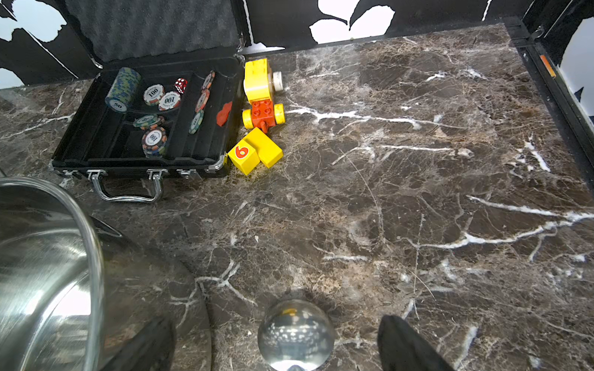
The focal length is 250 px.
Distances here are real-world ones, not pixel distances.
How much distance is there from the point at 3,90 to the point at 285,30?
66.5 cm

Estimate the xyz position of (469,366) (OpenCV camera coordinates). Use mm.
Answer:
(150, 149, 240)

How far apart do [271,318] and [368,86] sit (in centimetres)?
32.4

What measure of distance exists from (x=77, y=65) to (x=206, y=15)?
35.3 centimetres

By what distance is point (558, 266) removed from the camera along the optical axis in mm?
268

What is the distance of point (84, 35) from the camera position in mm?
401

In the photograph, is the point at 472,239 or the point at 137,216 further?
the point at 137,216

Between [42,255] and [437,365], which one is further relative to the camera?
[42,255]

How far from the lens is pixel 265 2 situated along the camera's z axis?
1.344 ft

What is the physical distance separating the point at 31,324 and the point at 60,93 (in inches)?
17.55

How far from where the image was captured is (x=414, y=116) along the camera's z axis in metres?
0.358

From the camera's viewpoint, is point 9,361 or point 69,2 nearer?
point 9,361

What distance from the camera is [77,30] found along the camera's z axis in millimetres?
392

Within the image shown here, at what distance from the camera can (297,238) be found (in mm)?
301

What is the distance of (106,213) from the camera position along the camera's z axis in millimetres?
343

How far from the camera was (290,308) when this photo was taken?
0.249 metres

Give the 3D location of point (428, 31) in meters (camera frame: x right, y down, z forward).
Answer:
(0.213, -0.235, 0.431)
